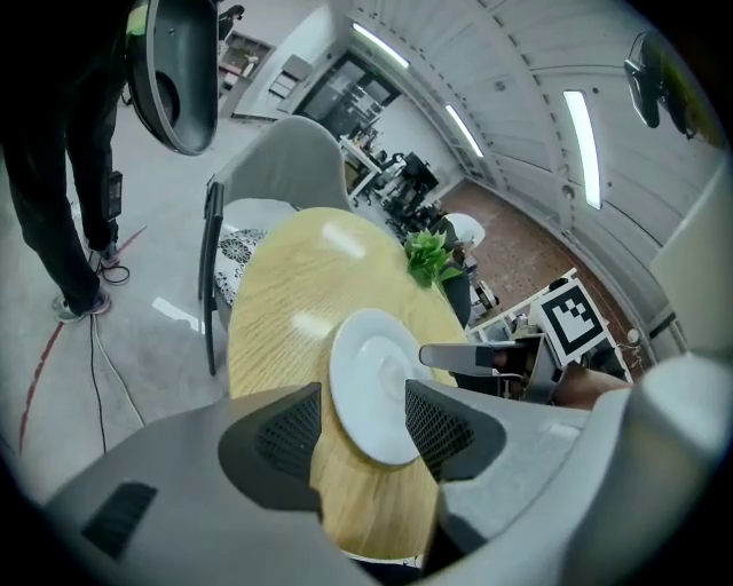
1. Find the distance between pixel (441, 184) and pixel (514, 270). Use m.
about 3.622 meters
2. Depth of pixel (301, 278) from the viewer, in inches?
about 6.4 inches
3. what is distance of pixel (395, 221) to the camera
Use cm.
about 417.8 centimeters
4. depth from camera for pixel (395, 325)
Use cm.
about 21.7 centimeters
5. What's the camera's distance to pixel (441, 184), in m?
about 4.516 meters
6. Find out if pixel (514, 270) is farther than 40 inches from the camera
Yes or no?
yes
